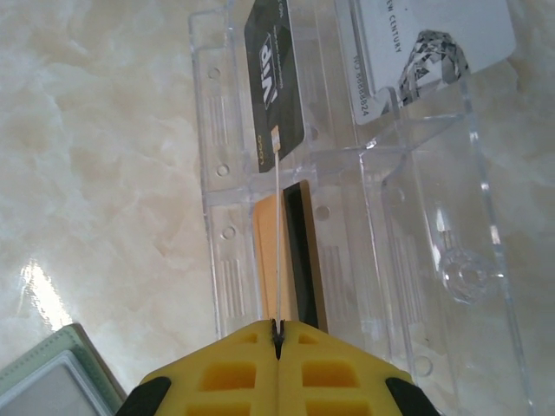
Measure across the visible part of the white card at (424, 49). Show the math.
True size: about 5.5 cm
Endpoints: (345, 63), (513, 35)
Size in pixels = sqrt((513 - 345)^2 + (63 - 35)^2) = 170 px
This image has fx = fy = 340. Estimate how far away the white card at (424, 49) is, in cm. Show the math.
Depth = focal length * true size / size in pixels = 340 * 5.5 / 170 = 11.0 cm
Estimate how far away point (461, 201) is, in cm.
19.6
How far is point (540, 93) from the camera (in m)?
0.21
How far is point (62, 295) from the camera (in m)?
0.19
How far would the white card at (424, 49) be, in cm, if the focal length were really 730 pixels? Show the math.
Depth = focal length * true size / size in pixels = 730 * 5.5 / 170 = 23.6 cm
